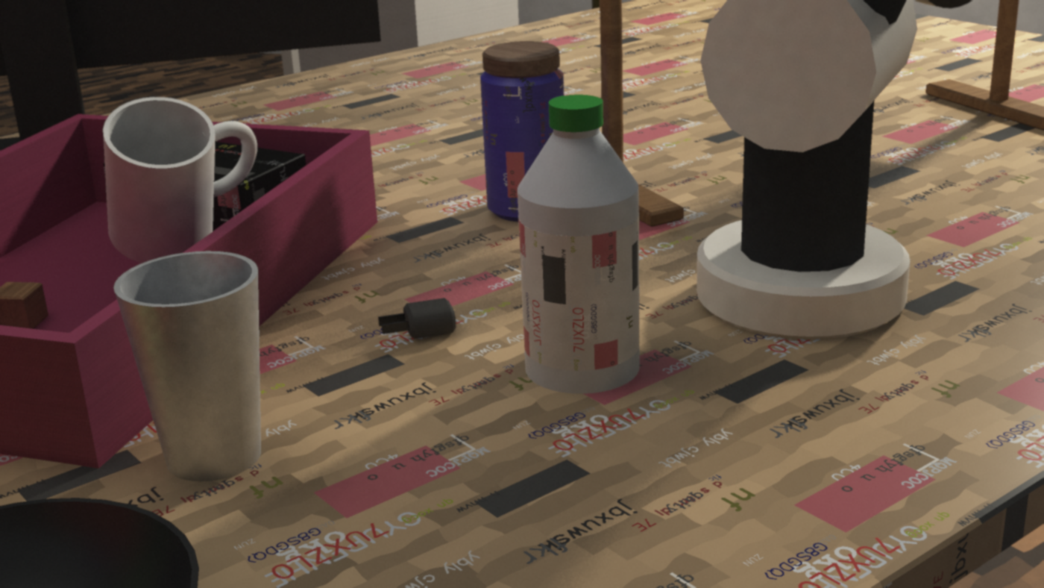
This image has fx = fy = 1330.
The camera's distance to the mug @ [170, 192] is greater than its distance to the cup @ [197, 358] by 7.0 in.
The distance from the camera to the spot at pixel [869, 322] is 32.5 in.
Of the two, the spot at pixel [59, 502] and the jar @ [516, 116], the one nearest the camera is the spot at pixel [59, 502].
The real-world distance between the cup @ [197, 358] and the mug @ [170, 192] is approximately 8.3 in.
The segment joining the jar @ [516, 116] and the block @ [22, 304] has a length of 14.7 in.
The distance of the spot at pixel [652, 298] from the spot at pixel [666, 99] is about 19.2 in.
